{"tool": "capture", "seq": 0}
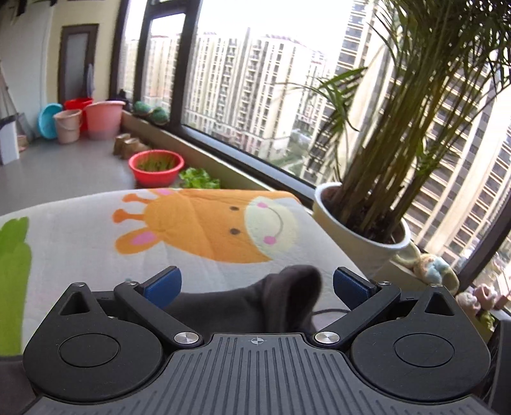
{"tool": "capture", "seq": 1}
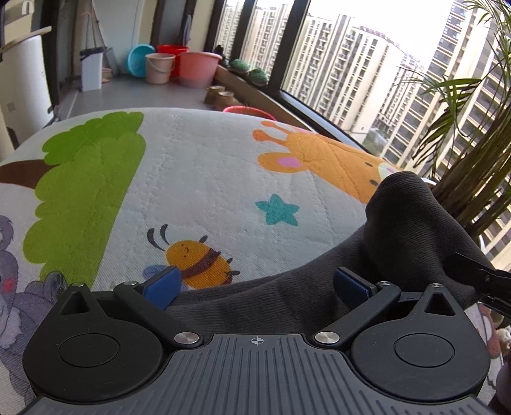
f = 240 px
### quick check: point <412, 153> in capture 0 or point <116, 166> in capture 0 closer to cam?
That's point <412, 153> in capture 0.

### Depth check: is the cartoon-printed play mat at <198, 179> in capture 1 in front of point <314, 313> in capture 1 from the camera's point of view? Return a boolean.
false

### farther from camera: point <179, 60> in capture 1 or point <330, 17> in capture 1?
I think point <179, 60> in capture 1.

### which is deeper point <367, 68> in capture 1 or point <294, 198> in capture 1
Point <367, 68> in capture 1, by depth.

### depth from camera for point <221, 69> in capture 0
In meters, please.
Estimated at 1.265 metres.

